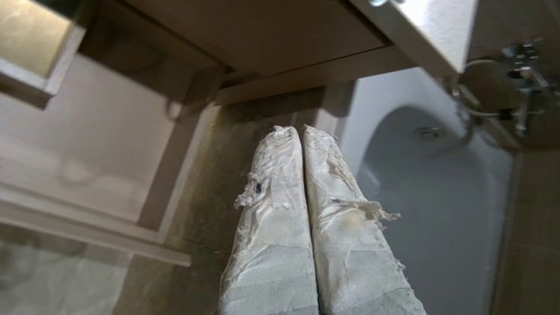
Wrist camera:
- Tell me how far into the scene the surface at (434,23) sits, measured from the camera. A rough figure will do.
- About 414 mm
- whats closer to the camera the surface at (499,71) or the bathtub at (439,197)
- The surface at (499,71)
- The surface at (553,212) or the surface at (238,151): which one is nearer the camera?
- The surface at (238,151)
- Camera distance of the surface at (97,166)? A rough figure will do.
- About 744 mm
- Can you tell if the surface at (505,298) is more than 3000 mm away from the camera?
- No
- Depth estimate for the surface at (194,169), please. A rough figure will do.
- About 958 mm
